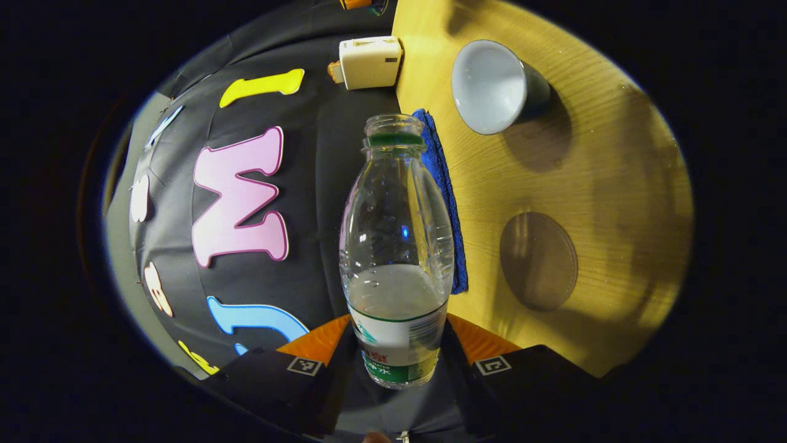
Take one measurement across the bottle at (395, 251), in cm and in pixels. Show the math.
True size ≈ 5.5 cm
Endpoints: (339, 251), (453, 251)
Size in pixels = 453 − 339 = 114 px
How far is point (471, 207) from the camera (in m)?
0.207
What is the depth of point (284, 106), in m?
0.360
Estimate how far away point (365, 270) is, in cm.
8.5
